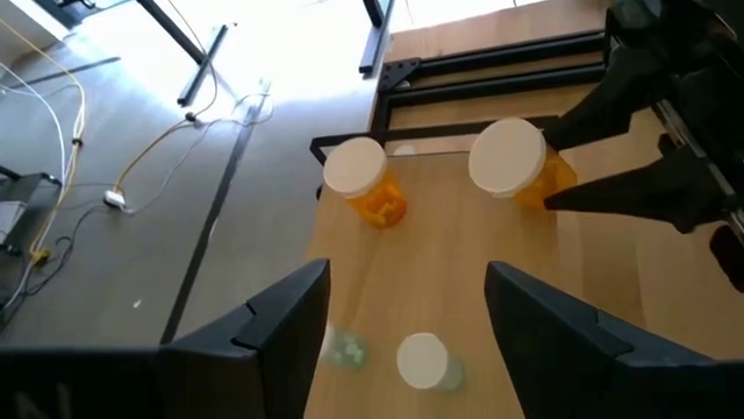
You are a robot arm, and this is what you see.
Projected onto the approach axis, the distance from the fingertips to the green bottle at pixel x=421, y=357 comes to 6 centimeters.
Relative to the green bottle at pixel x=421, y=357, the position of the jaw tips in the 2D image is higher.
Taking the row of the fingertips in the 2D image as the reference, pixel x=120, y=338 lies below it.
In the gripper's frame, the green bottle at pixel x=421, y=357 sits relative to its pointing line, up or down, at 8 centimeters down.
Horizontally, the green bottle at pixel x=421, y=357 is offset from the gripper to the right.
